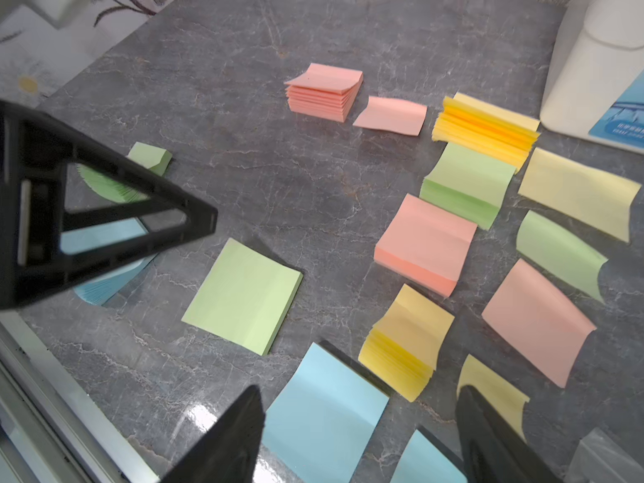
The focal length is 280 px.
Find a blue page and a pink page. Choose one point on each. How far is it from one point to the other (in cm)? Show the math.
Blue page: at (324, 414), depth ≈ 22.7 cm
Pink page: at (529, 312), depth ≈ 25.5 cm
Difference in the image plane ≈ 19.6 cm
Depth difference = 25.5 - 22.7 = 2.8 cm
Straight-line distance = √(difference in the image plane² + depth difference²) = √(19.6² + 2.8²) = 19.8 cm
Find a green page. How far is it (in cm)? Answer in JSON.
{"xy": [241, 303], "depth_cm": 27.7}
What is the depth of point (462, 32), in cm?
42.7
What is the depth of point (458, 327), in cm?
25.7
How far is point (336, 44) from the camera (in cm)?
44.3
